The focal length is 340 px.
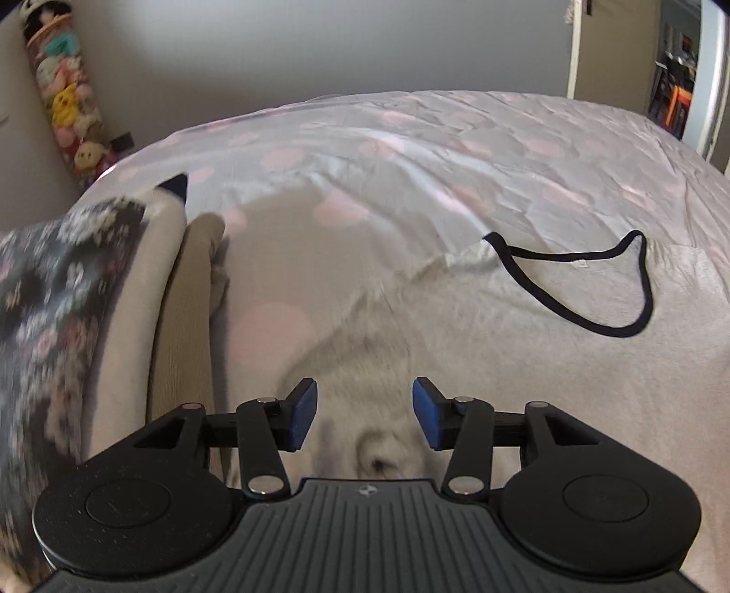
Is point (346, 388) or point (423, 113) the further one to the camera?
point (423, 113)

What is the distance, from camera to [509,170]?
0.409 metres

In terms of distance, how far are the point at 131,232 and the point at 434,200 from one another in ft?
0.988

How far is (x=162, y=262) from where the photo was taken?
220mm

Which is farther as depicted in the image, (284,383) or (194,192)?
(194,192)

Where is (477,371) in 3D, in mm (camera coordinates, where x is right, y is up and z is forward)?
(73, -43, 215)

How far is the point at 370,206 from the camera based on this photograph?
1.175 ft

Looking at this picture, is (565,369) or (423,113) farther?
(423,113)

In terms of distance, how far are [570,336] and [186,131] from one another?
879 millimetres

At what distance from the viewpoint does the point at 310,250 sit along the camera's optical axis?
12.45 inches

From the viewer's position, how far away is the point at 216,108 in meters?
1.260

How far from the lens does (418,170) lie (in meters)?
0.405

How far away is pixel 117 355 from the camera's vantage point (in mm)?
156

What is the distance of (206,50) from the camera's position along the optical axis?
104.4cm

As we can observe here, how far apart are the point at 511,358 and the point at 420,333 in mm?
67

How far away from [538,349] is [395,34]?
1440 millimetres

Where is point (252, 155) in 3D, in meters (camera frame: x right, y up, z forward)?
(-0.181, 0.239, 0.485)

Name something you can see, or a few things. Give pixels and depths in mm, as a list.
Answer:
- pink-dotted bed (411, 151): 446 mm
